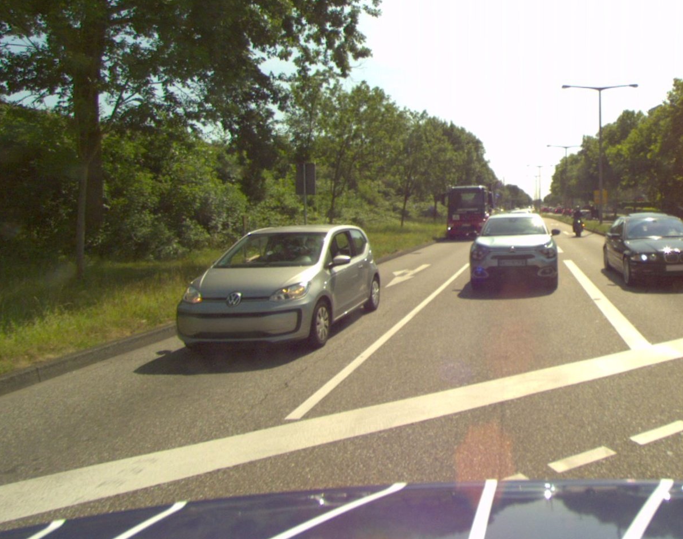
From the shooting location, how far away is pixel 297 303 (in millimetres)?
6408

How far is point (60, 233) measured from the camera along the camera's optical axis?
18030 millimetres

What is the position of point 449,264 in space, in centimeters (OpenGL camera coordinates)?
(369, 15, -1700)

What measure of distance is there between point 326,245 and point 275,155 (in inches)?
308

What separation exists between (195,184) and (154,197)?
1.47 m

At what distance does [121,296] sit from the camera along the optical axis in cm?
1088

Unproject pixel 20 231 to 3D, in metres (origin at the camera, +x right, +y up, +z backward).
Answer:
(-8.47, 1.18, -17.83)

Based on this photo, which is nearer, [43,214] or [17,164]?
[43,214]

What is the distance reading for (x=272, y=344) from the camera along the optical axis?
20.0 ft

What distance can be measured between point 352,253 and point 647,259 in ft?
18.1

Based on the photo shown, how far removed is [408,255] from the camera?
21.2 m

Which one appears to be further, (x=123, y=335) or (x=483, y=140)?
(x=483, y=140)

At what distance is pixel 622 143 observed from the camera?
58327 millimetres

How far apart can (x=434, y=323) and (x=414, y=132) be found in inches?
1167

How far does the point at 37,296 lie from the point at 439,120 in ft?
148

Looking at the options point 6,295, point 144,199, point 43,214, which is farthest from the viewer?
point 144,199

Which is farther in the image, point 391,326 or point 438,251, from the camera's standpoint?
point 438,251

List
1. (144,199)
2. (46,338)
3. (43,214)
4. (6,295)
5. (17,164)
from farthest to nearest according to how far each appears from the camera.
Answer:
(144,199) > (17,164) > (43,214) > (6,295) > (46,338)

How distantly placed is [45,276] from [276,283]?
30.1 ft

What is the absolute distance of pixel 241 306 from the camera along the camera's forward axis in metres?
6.29

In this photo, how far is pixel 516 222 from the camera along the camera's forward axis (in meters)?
11.2

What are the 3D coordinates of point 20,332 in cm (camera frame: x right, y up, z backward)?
(-402, -77, -863)

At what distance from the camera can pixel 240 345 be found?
6235 mm
